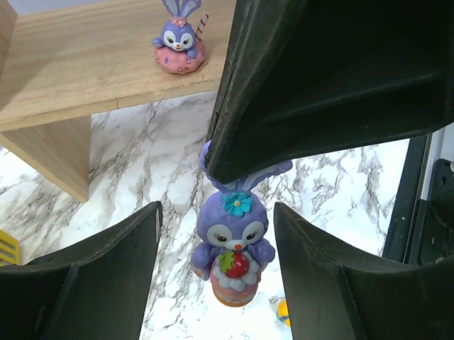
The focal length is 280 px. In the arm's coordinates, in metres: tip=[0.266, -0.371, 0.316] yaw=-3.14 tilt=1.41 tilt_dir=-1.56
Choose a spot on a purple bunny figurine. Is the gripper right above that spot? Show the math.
Purple bunny figurine: pixel (233, 248)
Where the gripper would land: (217, 208)
Offset right in the picture ≈ 0.009 m
Offset up in the picture ≈ -0.022 m
Picture right, in the arm's axes = (cos(yaw), sin(yaw)) = (cos(-3.14), sin(-3.14)) = (-1.000, -0.002)
Picture up, in the arm's axes = (-sin(yaw), cos(yaw)) = (0.002, -1.000)
Move = offset right · picture right + offset up · picture up = 0.009 · (-1.000, -0.002) + (-0.022) · (0.002, -1.000) = (-0.009, 0.022) m
Target = tip + move = (0.266, -0.371) + (-0.009, 0.022) = (0.257, -0.349) m
Length of the move = √((-0.009)² + 0.022²) = 0.024 m
Lined up (within 0.02 m)? 0.024 ≥ 0.02, so no
